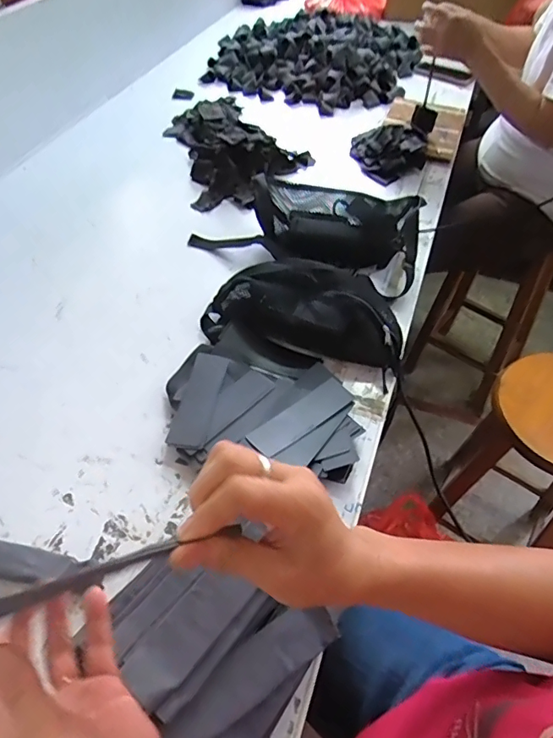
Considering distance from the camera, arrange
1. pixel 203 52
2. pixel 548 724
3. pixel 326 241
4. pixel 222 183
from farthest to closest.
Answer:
pixel 203 52, pixel 222 183, pixel 326 241, pixel 548 724

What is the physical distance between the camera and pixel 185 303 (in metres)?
0.78

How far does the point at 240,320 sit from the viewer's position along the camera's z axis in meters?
0.74

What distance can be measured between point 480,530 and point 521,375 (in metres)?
0.57

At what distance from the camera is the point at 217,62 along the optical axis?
1.36 meters

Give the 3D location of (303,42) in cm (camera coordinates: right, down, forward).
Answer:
(7.4, -88.3, 133.7)

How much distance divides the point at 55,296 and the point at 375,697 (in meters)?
0.70

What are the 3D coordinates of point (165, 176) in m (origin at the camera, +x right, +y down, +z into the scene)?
(-0.234, -0.405, 1.038)

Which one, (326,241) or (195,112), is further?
(195,112)

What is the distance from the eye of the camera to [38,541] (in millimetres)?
544

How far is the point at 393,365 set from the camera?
2.299ft

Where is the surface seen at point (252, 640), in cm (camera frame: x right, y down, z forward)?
(-2.1, 23.7, 43.2)

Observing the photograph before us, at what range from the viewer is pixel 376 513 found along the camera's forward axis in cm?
114.5

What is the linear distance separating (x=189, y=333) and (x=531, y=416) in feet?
2.55

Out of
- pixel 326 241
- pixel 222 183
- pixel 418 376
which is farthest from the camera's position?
pixel 418 376

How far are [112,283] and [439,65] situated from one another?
3.581 ft

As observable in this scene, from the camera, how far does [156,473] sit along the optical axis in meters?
0.60

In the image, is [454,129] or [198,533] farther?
[454,129]

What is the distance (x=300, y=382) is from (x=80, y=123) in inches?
39.78

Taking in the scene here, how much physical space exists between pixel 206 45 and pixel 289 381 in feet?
4.08

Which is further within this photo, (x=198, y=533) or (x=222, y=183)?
(x=222, y=183)

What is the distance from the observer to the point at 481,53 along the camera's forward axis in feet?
3.19

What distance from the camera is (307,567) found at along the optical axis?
0.917ft
